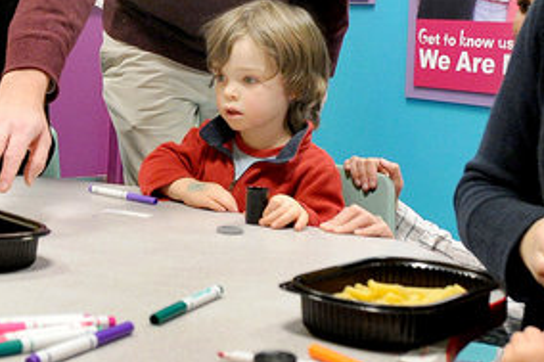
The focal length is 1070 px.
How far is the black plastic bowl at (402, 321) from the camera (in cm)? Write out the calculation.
Opposite edges: (281, 287), (498, 287)
Real size across the line of sight ≈ 21.0 cm
Size in the image = 498 − 281 = 217 px
Depth = focal length × real size ÷ size in the image = 1070 × 21.0 ÷ 217 = 103.5 cm
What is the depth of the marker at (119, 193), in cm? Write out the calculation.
Opposite edges: (89, 186), (158, 200)
Real size across the line of sight ≈ 12.1 cm
Size in the image = √((158 − 89)² + (200 − 186)²) = 70 px
Depth = focal length × real size ÷ size in the image = 1070 × 12.1 ÷ 70 = 185.0 cm
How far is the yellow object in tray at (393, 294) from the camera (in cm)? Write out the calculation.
Opposite edges: (340, 292), (460, 297)
Real size across the line of sight ≈ 12.8 cm
Size in the image = √((460 − 340)² + (297 − 292)²) = 120 px
Depth = focal length × real size ÷ size in the image = 1070 × 12.8 ÷ 120 = 114.1 cm
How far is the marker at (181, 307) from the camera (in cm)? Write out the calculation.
Opposite edges: (149, 321), (224, 289)
Real size across the line of sight ≈ 8.5 cm
Size in the image = √((224 − 149)² + (321 − 289)²) = 82 px
Depth = focal length × real size ÷ size in the image = 1070 × 8.5 ÷ 82 = 110.9 cm
